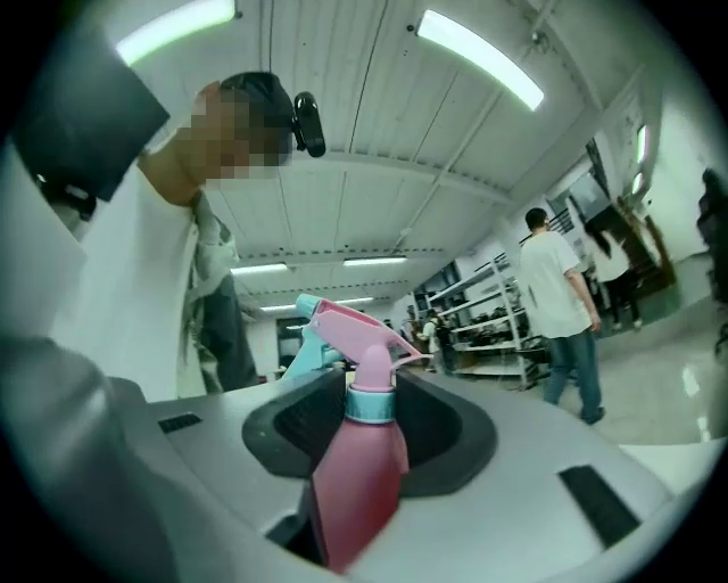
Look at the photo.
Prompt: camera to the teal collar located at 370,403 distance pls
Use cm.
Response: 8.6 cm

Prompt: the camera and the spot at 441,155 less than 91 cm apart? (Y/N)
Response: N

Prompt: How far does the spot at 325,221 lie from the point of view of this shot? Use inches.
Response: 86.2 in

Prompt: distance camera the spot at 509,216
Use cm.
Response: 222.7 cm

